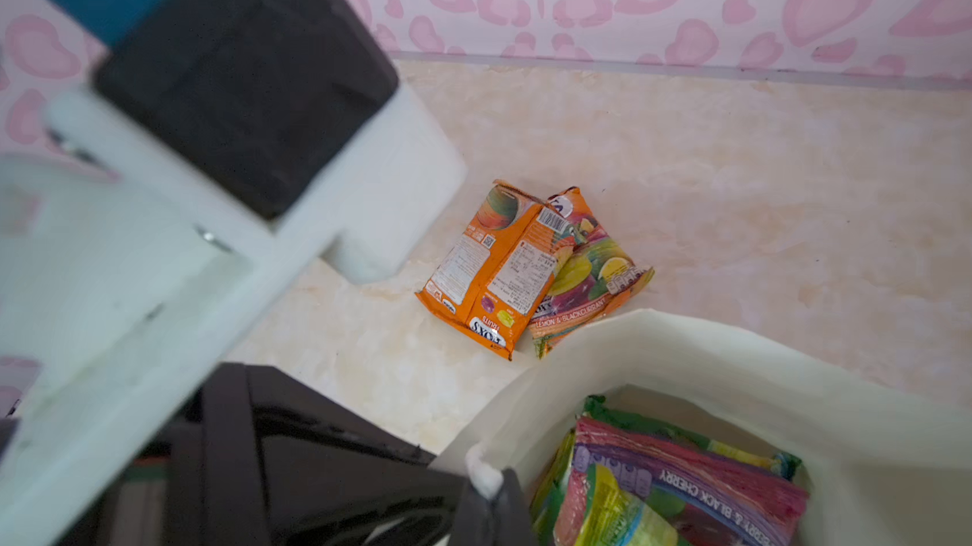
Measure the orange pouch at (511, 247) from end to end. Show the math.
True size ~ 15.0 cm
Endpoints: (460, 330), (541, 199)
Size in pixels = sqrt((541 - 460)**2 + (330 - 199)**2) = 154 px
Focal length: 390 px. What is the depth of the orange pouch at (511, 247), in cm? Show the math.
Depth = focal length * true size / size in pixels = 390 * 15.0 / 154 = 38.0 cm
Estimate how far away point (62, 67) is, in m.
0.546
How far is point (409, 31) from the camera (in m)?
0.604
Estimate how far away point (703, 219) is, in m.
0.401
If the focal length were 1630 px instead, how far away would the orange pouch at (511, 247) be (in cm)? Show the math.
Depth = focal length * true size / size in pixels = 1630 * 15.0 / 154 = 158.8 cm
